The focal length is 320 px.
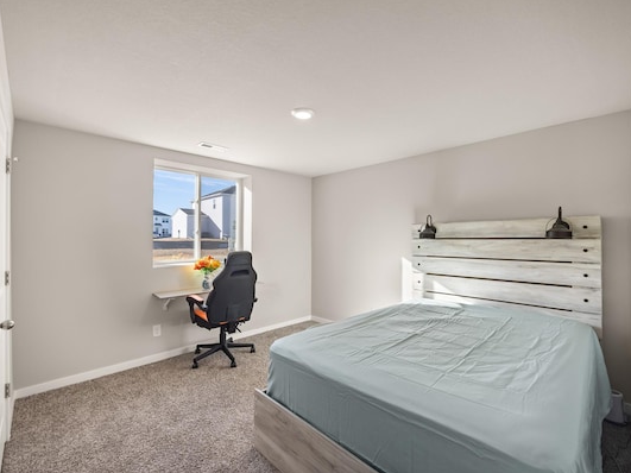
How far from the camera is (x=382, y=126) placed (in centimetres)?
291

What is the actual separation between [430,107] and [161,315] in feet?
11.2

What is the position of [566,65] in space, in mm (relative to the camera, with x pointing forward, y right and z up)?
(1863, 1511, 1025)

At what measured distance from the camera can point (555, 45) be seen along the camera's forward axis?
167 centimetres

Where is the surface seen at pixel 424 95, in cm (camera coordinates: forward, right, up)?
(228, 79, 101)

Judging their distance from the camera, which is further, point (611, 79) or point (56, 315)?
point (56, 315)

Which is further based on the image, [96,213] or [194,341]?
[194,341]

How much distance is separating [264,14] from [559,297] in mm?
3024

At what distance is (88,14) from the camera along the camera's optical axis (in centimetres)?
157

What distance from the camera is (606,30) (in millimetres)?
1537

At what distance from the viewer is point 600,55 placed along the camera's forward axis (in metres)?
1.75

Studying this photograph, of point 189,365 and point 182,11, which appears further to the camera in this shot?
point 189,365

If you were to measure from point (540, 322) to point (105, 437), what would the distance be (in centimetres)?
328

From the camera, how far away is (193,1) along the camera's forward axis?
1.46m

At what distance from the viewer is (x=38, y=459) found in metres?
2.07

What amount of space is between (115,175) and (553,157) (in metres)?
4.21

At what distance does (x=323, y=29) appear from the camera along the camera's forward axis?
5.25 feet

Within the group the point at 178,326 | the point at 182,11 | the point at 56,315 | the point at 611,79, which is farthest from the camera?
the point at 178,326

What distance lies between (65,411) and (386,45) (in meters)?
3.45

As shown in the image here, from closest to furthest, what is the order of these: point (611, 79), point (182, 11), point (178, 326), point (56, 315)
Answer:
1. point (182, 11)
2. point (611, 79)
3. point (56, 315)
4. point (178, 326)

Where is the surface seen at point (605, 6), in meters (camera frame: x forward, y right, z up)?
(1.39, 1.31, 1.03)

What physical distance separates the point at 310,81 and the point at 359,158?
6.54 feet

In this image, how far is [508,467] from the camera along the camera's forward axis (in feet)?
3.21
